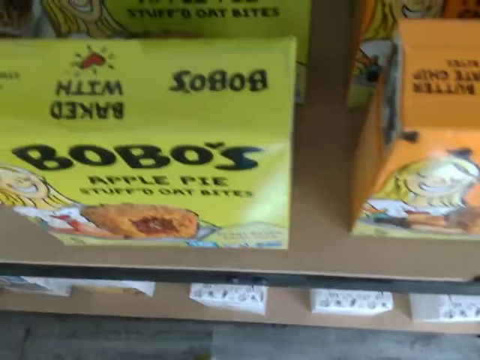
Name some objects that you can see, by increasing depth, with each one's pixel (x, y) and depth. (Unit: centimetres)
yellow green snack box: [172, 142]; 17.8 cm
orange snack box: [417, 169]; 19.6 cm
yellow green snack box: [94, 19]; 27.0 cm
white box: [322, 301]; 74.5 cm
white box: [250, 298]; 75.3 cm
white box: [431, 307]; 76.4 cm
white box: [53, 286]; 89.9 cm
white box: [148, 288]; 91.8 cm

